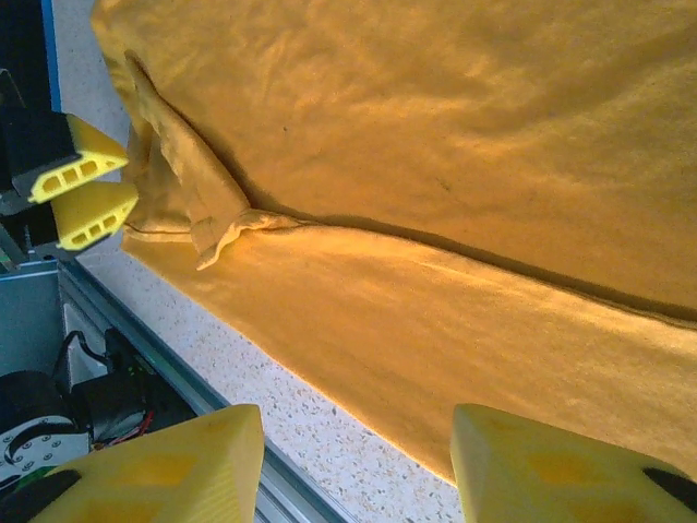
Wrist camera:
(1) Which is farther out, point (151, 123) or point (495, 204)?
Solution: point (151, 123)
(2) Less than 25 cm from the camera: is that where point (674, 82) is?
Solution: yes
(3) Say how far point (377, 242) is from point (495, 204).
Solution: 6.2 cm
